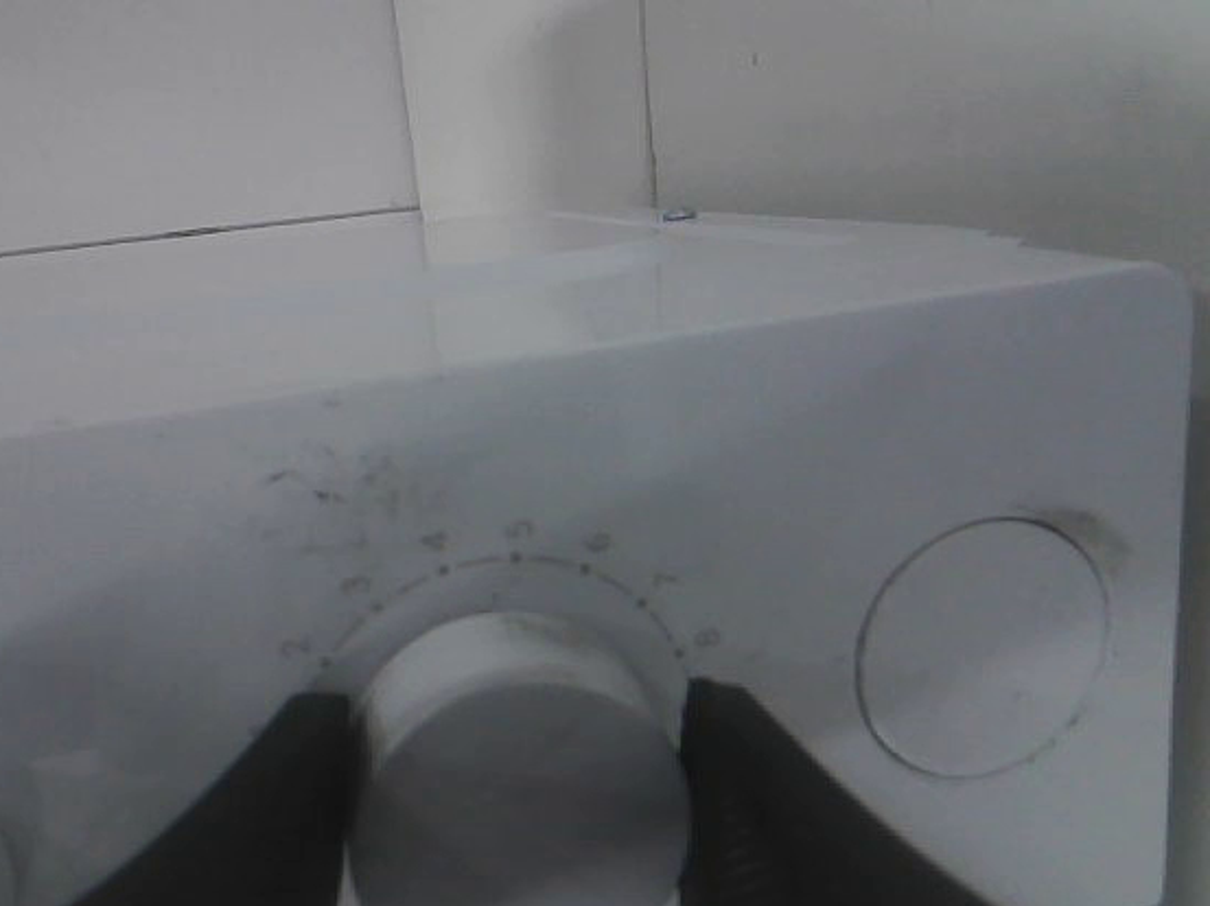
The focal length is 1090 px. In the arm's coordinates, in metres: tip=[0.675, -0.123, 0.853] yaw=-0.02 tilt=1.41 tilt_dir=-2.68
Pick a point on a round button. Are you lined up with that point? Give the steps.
Round button: pixel (981, 644)
Spot straight below the gripper: (511, 768)
Offset right in the picture ~ -0.008 m (as if seen from straight overhead; perspective puts the point's pixel right of the landing spot)
Offset up in the picture ~ -0.004 m
Picture right, in the arm's axes = (cos(yaw), sin(yaw)) = (cos(-0.02), sin(-0.02)) = (1.000, -0.020)
Picture up, in the arm's axes = (-sin(yaw), cos(yaw)) = (0.020, 1.000)
Move = offset right * picture right + offset up * picture up = -0.008 * (1.000, -0.020) + (-0.004) * (0.020, 1.000) = (-0.008, -0.004) m
Goal = tip + move = (0.675, -0.123) + (-0.008, -0.004) = (0.667, -0.127) m
Length of the move = sqrt((-0.008)**2 + (-0.004)**2) = 0.009 m
Lined up (within 0.02 m)? 0.009 < 0.02, so yes
